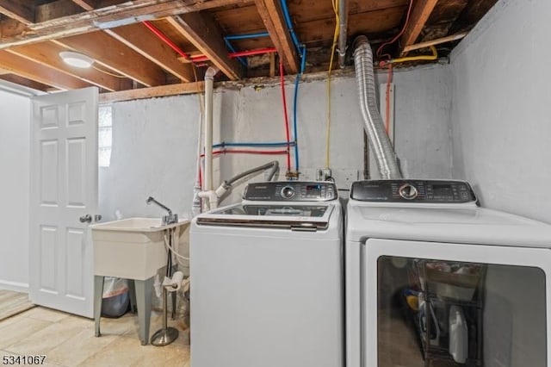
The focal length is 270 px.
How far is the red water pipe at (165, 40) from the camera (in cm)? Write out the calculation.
Endpoints: (144, 21), (190, 60)
Real span ≈ 42.5 cm
Apparent span = sqrt((190 - 144)^2 + (60 - 21)^2) = 60 px
Depth = focal length * real span / apparent span = 270 * 42.5 / 60 = 191.2 cm
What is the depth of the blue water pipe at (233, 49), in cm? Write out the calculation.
Endpoints: (224, 36), (268, 36)
Real span ≈ 32.6 cm
Apparent span = 268 - 224 = 44 px
Depth = focal length * real span / apparent span = 270 * 32.6 / 44 = 200.0 cm
